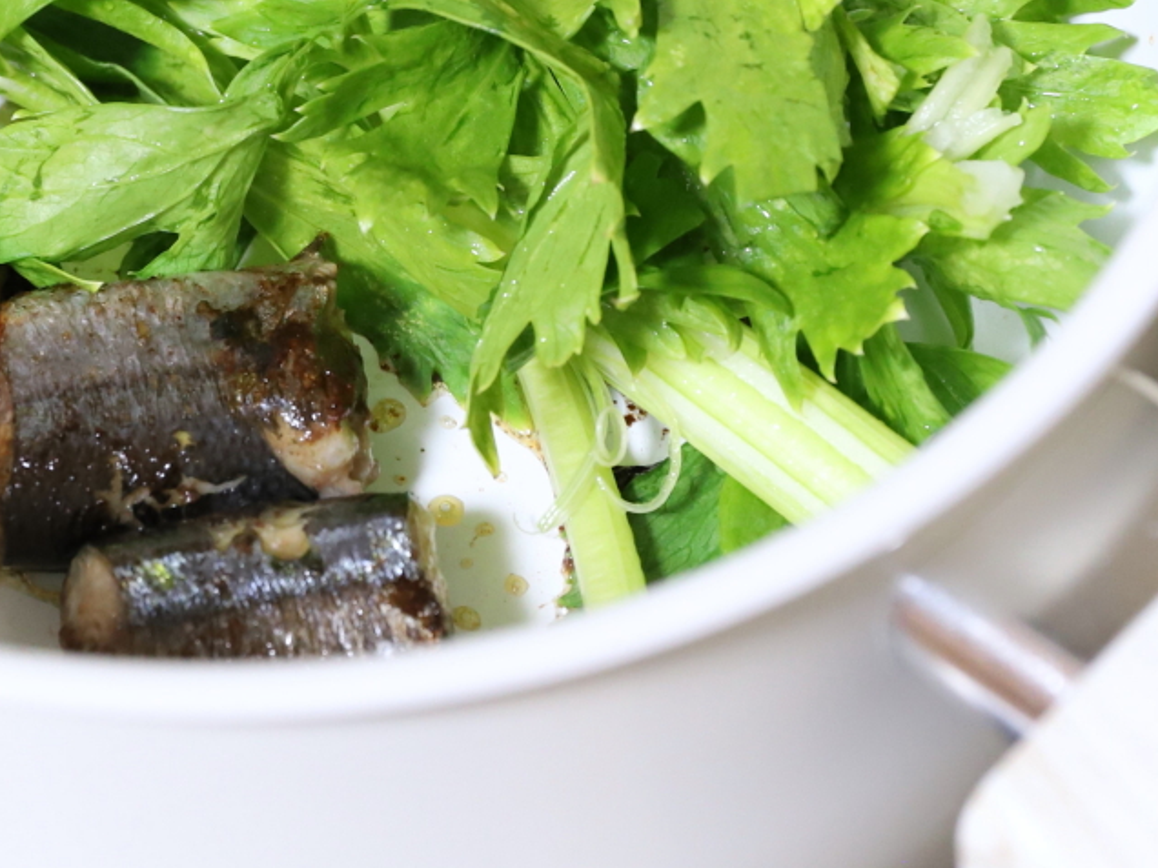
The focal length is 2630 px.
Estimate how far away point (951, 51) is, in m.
0.294
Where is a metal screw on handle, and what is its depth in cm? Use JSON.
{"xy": [984, 656], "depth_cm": 21.8}
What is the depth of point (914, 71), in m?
0.299
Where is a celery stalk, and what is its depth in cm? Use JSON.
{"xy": [581, 481], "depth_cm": 30.1}
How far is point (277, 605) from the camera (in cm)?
28.5
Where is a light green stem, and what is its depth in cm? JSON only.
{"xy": [743, 428], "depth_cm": 29.8}
